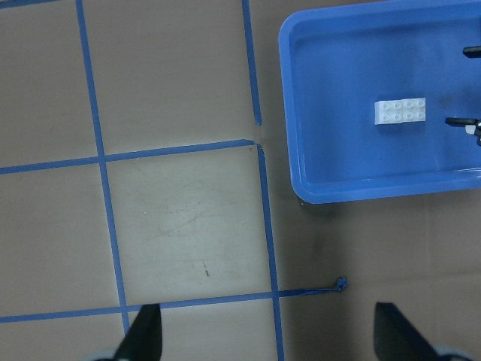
Input: Would the white block seen at <389, 112> make it through a 70 mm-wide passage? Answer yes or no.
Output: yes
Input: Tell me how long the white block seen at <389, 112> is, end to end.
Output: 68 mm
Input: The white block seen at <389, 112> is how far from the camera?
Output: 491 mm
